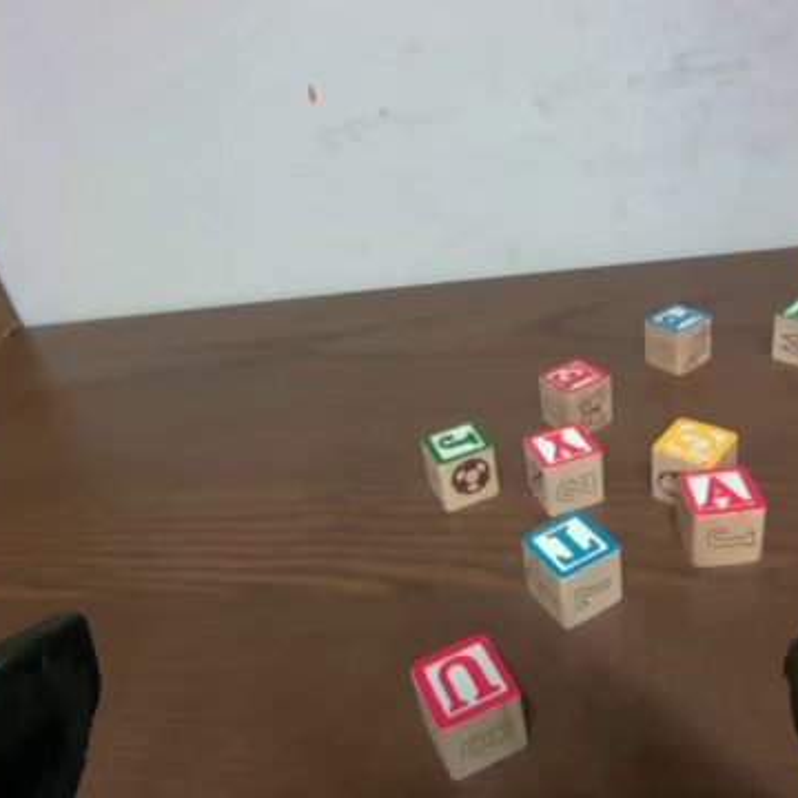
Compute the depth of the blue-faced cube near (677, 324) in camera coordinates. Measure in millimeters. 435mm.
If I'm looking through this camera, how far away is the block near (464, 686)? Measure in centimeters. 25cm.
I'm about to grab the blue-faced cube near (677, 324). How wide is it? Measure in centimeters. 4cm.
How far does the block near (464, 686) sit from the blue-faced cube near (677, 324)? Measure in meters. 0.27m.
